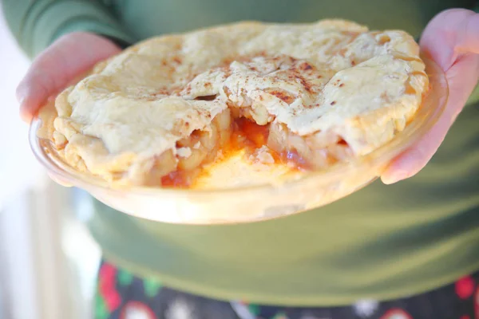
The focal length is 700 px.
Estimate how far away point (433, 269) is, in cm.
52.9
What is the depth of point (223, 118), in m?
0.468
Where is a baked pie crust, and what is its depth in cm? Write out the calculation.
Location: (239, 100)
Opposite edges: (50, 131), (424, 74)
Size in pixels = √((424 - 50)² + (131 - 74)²) = 378 px
True size ≈ 24.3 cm
Distance from the camera = focal length · true size / size in pixels = 700 · 24.3 / 378 = 45.0 cm
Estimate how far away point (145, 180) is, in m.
0.410
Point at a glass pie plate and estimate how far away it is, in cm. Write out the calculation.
Location: (250, 196)
Opposite edges: (58, 180), (441, 113)
Size in pixels = √((441 - 58)² + (180 - 113)²) = 389 px
True size ≈ 22.3 cm
Distance from the camera = focal length · true size / size in pixels = 700 · 22.3 / 389 = 40.1 cm
